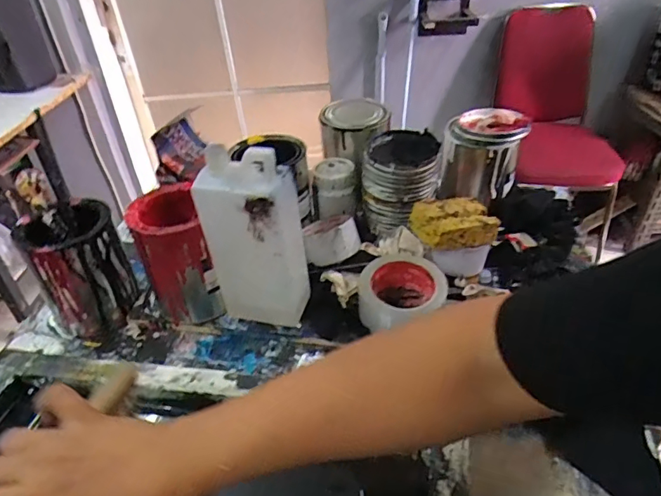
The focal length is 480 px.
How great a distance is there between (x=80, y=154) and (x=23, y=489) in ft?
6.92

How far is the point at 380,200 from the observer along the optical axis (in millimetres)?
679

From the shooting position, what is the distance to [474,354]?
311 millimetres

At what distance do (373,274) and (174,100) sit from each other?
1931 mm

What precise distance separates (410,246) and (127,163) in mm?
1985

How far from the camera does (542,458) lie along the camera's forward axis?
1.527 feet

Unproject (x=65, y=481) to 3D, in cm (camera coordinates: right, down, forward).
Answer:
(-17.0, 15.0, 31.0)

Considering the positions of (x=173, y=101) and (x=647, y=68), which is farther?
(x=173, y=101)

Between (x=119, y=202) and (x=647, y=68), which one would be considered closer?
(x=647, y=68)

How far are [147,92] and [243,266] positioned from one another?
198.5 cm

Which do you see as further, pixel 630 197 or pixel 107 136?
pixel 107 136

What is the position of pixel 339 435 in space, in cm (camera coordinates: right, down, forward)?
(0.6, 12.6, 32.5)

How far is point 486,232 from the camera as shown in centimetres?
61.4

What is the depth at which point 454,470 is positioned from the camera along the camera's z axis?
0.40 metres

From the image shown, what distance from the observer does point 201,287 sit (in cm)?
58.1

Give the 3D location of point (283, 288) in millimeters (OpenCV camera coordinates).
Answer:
(-55, 47, 564)

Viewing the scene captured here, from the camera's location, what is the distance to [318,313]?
61.1 centimetres

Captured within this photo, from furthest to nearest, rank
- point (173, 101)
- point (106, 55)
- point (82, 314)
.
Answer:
point (173, 101) → point (106, 55) → point (82, 314)

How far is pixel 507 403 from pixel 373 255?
341 millimetres

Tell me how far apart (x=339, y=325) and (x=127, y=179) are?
1.99 meters

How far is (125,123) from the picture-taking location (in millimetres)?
2160

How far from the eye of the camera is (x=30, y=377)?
52.9 centimetres

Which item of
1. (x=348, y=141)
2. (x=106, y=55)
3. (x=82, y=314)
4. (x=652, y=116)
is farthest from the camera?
(x=106, y=55)
